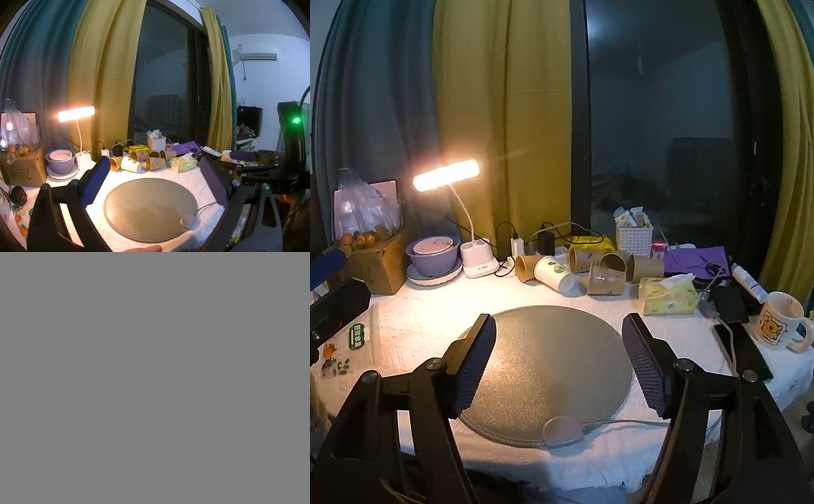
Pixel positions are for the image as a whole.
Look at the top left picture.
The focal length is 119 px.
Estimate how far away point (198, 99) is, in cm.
122.8
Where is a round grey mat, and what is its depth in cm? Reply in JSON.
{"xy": [147, 209], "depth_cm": 30.5}
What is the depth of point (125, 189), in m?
0.404
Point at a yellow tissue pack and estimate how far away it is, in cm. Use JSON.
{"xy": [183, 164], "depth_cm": 54.5}
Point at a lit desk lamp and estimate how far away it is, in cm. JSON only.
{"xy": [76, 114], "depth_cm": 38.2}
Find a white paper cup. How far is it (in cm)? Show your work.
Pixel: (131, 164)
Opposite edges: (121, 162), (141, 167)
Apparent size = √((141 − 121)² + (167 − 162)²) = 21 px
Physical size ≈ 9.9 cm
Distance = focal length × physical size / apparent size = 119 × 9.9 / 21 = 56.1 cm
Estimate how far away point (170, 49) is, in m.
0.986
